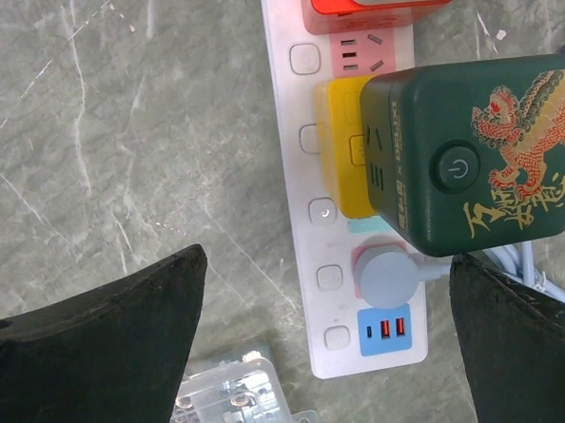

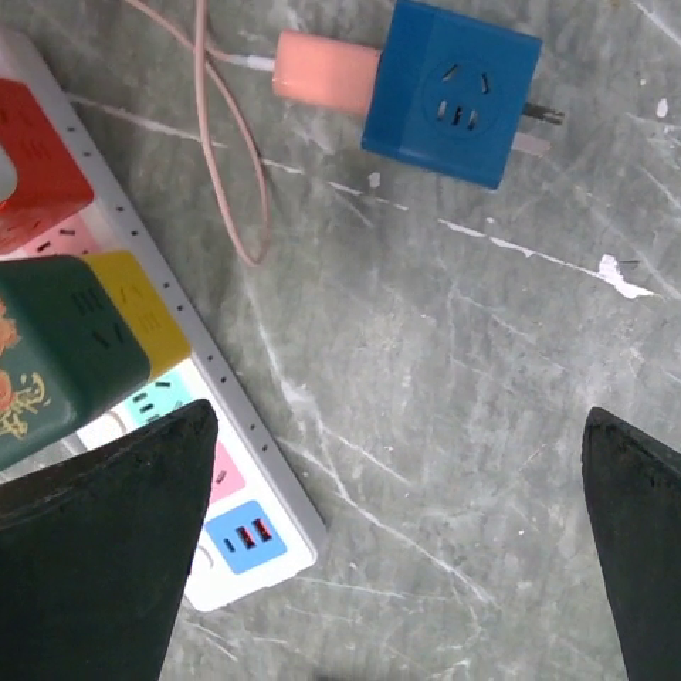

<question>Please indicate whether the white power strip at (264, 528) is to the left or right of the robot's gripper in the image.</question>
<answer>Left.</answer>
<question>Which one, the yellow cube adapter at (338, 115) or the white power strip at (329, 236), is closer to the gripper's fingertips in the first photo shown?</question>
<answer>The yellow cube adapter.</answer>
